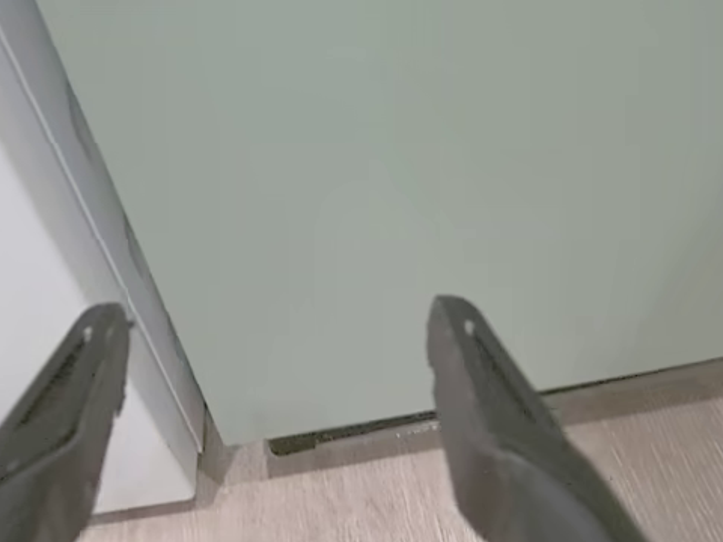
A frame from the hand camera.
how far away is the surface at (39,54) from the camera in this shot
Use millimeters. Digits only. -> 306
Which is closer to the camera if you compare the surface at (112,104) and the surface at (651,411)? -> surface at (112,104)
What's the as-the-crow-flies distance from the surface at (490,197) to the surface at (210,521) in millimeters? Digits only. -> 338
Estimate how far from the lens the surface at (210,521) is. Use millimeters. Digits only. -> 562
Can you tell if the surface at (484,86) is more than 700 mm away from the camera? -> No
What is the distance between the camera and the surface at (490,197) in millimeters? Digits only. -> 387
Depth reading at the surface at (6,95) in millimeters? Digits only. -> 301
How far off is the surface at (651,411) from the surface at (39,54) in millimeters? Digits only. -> 509
